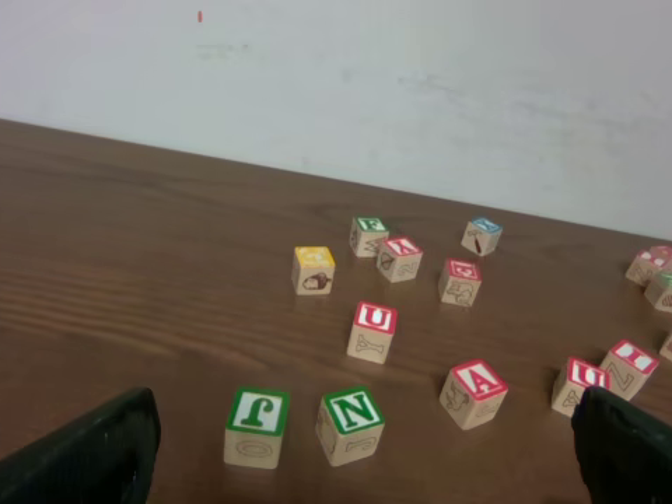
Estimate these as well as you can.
- Can the hand, opened 2 centimeters, get around the cube @ (255, 426)?
- no
- What is the depth value of the cube @ (255, 426)?
- I'd say 24.0 centimeters.
